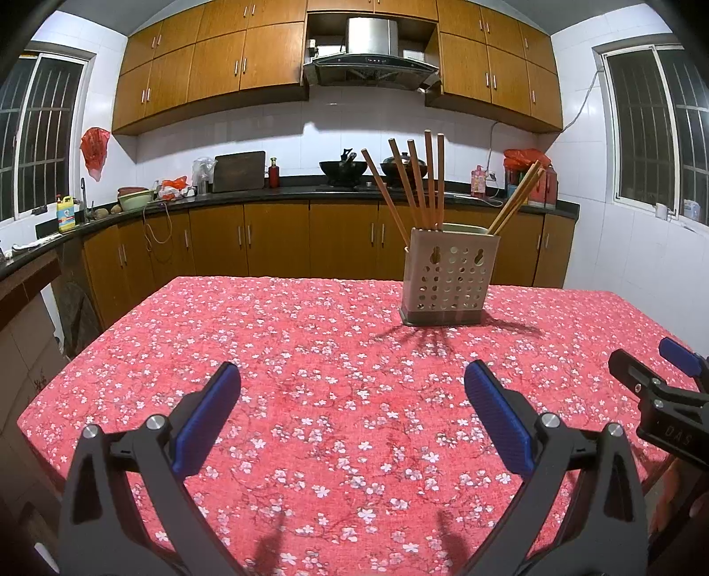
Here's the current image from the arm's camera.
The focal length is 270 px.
<question>Taking 100 cm as the threshold, is point (558, 274) beyond it from the camera? Answer yes or no.</question>
<answer>Yes</answer>
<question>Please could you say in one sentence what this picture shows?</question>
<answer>It shows a kitchen with brown cabinets and a flower-patterned table on which a holder of long sticks stands, seen from a camera beside robotic grippers.</answer>
<question>Which one's nearer, point (333, 214) or the perforated holder at (448, 276)?</question>
<answer>The perforated holder at (448, 276) is nearer the lens.</answer>
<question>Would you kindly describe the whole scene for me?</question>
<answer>A table covered with a red floral cloth fills the foreground, with a perforated holder of long sticks standing on it and dark gripper arms with blue pads at the edges. Behind it, a dark countertop with brown cabinets above and below runs along white tiled walls, holding pans, bottles and bags. There are barred windows on the left and right, and it looks dark outside.</answer>
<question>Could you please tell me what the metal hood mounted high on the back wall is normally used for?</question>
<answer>Drawing away cooking smoke and steam.</answer>
<question>Is point (379, 114) less than 260 cm away from where the picture was taken? Answer yes or no.</question>
<answer>Yes</answer>
